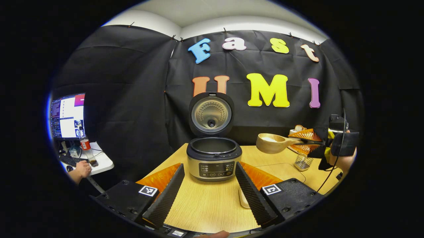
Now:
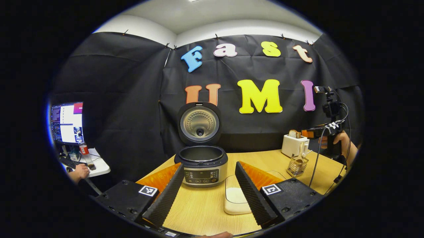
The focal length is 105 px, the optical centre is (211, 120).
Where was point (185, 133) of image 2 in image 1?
[196, 124]
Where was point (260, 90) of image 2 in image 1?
[269, 84]
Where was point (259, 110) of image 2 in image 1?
[267, 104]
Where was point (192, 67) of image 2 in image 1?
[200, 59]
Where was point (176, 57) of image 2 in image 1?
[182, 49]
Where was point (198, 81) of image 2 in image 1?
[206, 73]
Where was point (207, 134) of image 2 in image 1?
[218, 125]
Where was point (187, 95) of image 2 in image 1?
[195, 86]
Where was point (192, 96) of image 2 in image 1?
[200, 87]
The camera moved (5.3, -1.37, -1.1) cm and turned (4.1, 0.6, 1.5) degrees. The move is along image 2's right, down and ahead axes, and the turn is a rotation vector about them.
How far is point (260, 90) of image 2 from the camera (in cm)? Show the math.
In image 1: (269, 84)
Lens distortion: too large to triangulate
Estimated depth: about 69.1 cm
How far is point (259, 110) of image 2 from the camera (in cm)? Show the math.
In image 1: (267, 104)
Lens distortion: too large to triangulate
Estimated depth: about 70.5 cm
